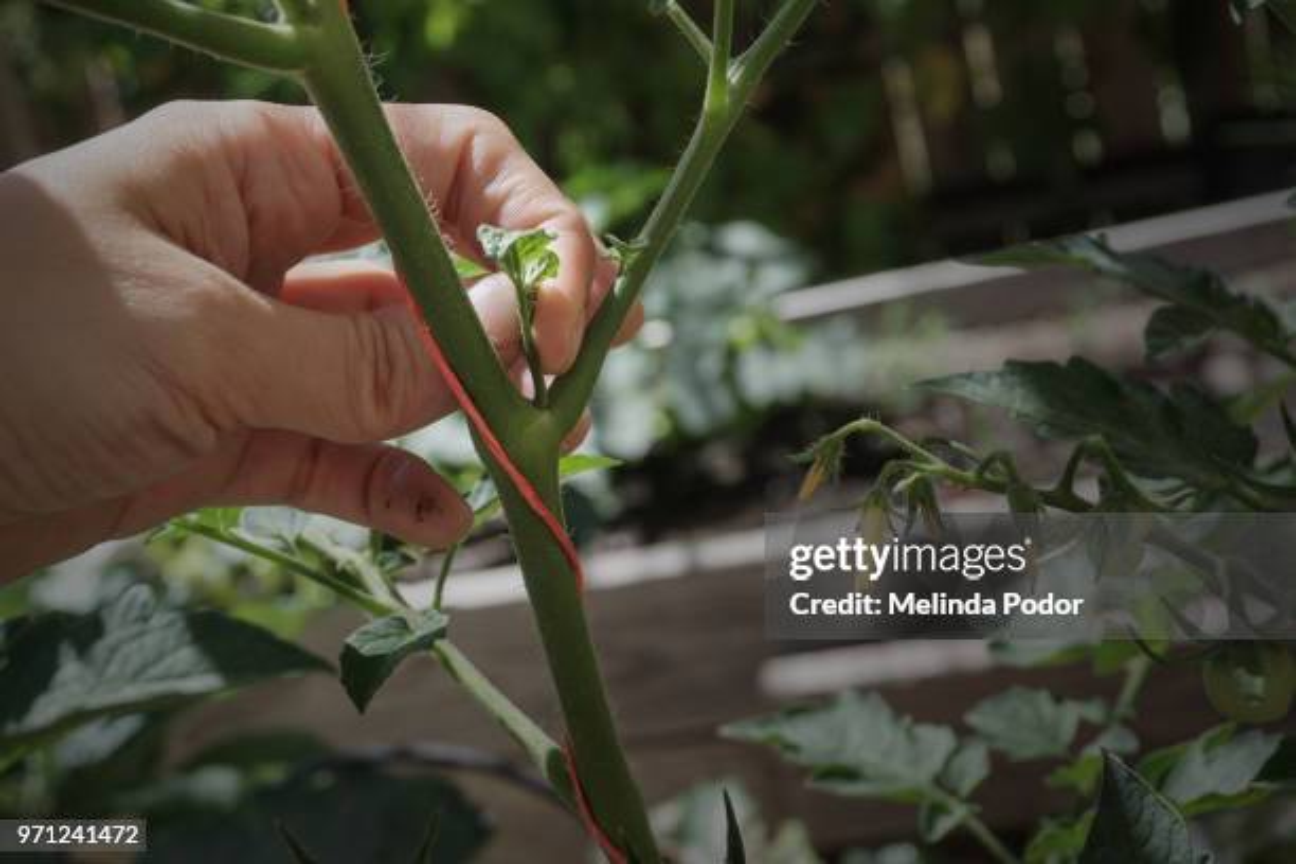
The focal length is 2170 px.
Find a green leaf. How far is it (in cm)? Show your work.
Location: (1114, 418)
Opposite edges: (924, 384), (1254, 456)
Size in pixels = √((1254 − 924)² + (456 − 384)²) = 338 px
Actual size ≈ 8.5 cm
Distance from the camera = focal length × actual size ÷ size in pixels = 2170 × 8.5 ÷ 338 = 54.6 cm
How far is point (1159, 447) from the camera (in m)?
0.54
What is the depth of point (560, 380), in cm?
49.2
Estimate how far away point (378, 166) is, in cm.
45.8
